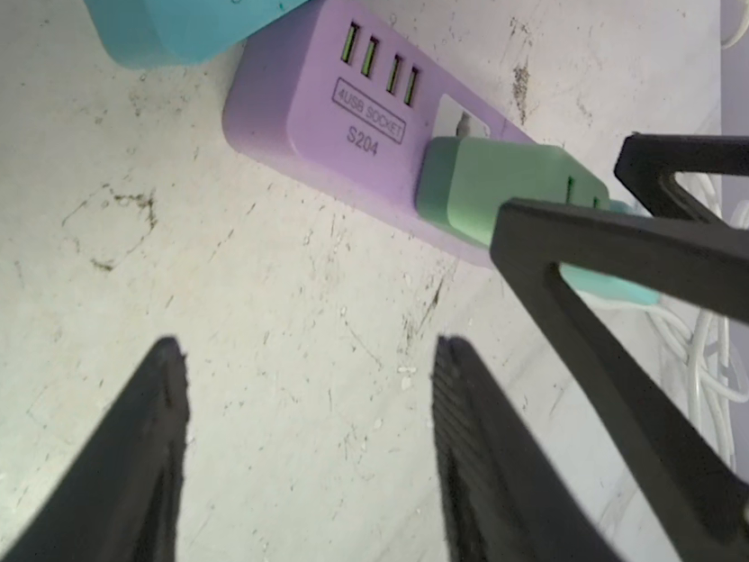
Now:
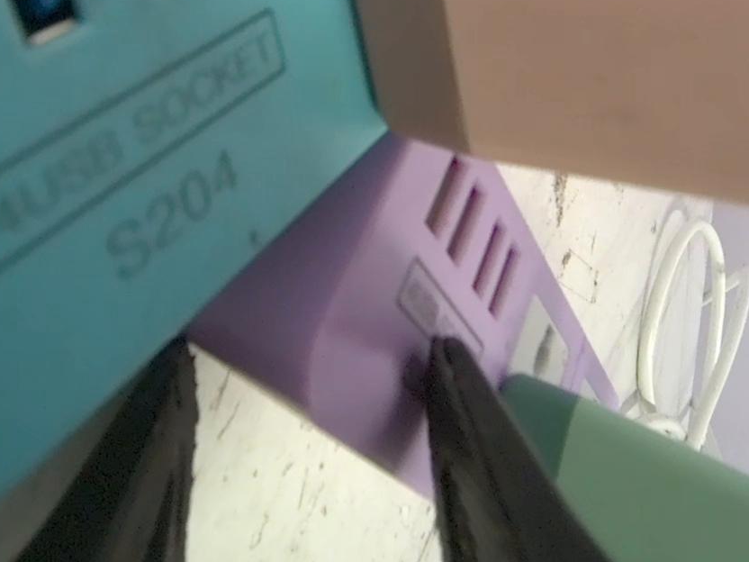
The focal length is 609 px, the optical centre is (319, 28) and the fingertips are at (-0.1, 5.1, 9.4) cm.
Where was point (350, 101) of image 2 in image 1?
out of view
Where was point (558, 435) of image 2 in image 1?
[460, 150]
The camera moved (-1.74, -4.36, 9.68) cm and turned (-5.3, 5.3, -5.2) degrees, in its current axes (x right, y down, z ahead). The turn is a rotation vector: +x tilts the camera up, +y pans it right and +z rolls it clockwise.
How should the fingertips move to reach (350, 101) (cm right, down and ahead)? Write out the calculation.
Same point in image 1: out of view, so can't triangulate
Depth ≈ 7.6 cm
Right of the camera = (x - centre x) × depth / focal length = (350 - 319) × 7.6 / 609 = 0.4 cm
Down from the camera = (y - centre y) × depth / focal length = (101 - 28) × 7.6 / 609 = 0.9 cm
Offset = (right, down, depth) - fingertips = (0.4, 0.9, 7.6) - (-0.1, 5.1, 9.4) = (0.5, -4.2, -1.8) cm
Is that point where the fingertips would close? no
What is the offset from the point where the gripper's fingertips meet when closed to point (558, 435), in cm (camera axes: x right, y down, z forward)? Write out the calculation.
Same point in image 1: (460, 150)
Lens distortion: small
Without the rotation = (460, 150) rotated by (5.3, -5.3, 5.2) degrees = (391, 100)
Parallax in y = 100 - 435 = -335 px
Pixels from centre = 100 - 28 = 72 px
Depth = (focal length × move down - pixels from centre × move ahead) / parallax = (609 × (-4.36) - 72 × 9.68) / (-335) = (-2655.24 - 696.96) / (-335) = -3352.2 / (-335) = 10.0 cm
Right of the camera ≈ 3.9 cm
Down from the camera ≈ 6.3 cm
Offset = (right, down, depth) - fingertips = (3.9, 6.3, 10.0) - (-0.1, 5.1, 9.4) = (4.0, 1.2, 0.6) cm
Is that point where the fingertips would close? maybe
